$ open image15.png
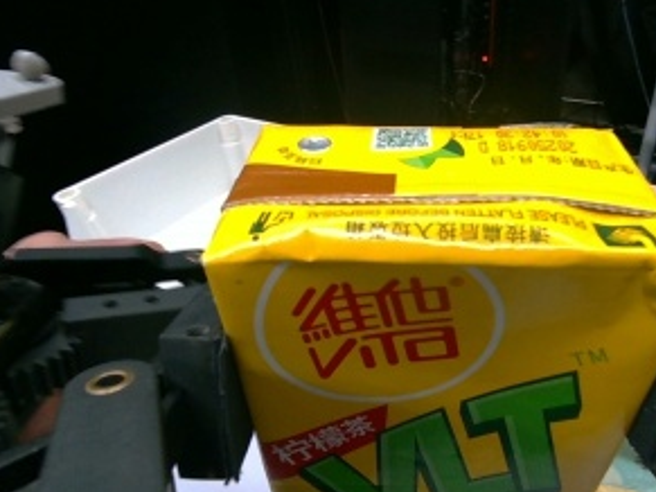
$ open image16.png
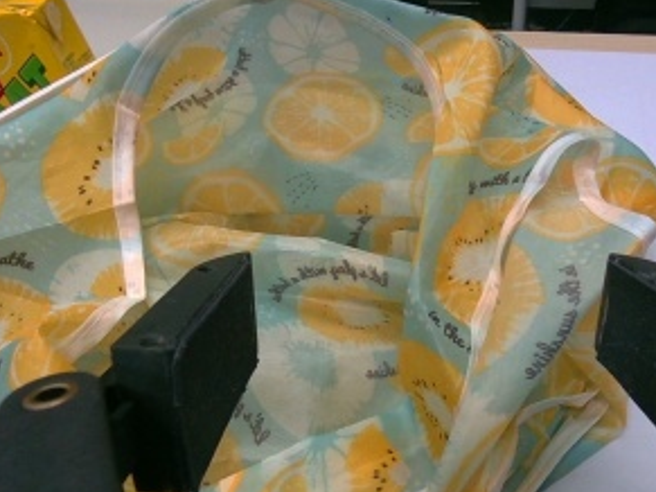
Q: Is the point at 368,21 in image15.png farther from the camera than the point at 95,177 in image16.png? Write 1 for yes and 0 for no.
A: 1
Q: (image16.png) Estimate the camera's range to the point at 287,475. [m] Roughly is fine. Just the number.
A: 0.15
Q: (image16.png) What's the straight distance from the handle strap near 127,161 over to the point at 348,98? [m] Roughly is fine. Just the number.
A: 0.09
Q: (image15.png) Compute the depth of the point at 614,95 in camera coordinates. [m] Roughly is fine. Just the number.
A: 1.82
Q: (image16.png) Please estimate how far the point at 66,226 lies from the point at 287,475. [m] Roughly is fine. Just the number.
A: 0.12
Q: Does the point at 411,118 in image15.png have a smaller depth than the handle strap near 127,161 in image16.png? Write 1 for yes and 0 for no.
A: 0
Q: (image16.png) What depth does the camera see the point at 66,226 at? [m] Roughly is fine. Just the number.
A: 0.18
